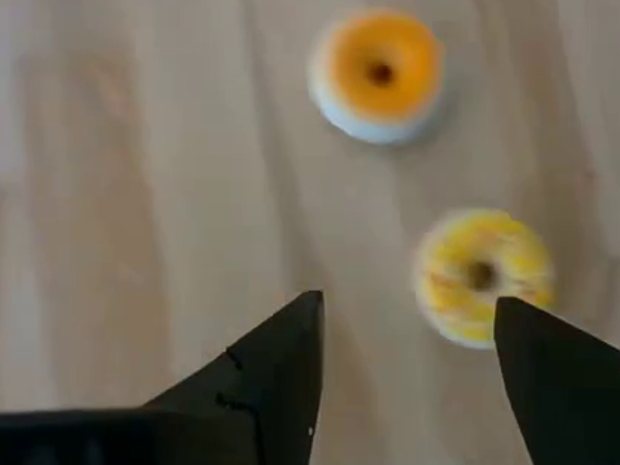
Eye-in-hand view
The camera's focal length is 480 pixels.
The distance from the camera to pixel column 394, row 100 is seven inches.
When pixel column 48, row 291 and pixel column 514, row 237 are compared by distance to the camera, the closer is pixel column 514, row 237.
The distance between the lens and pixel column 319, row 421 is seven inches.
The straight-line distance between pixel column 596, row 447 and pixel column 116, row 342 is six inches.
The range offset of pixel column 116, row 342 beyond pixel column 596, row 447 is five inches.
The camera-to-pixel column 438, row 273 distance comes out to six inches.
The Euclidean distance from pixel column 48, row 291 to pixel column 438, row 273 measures six inches.
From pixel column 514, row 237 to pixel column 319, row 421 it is four inches.
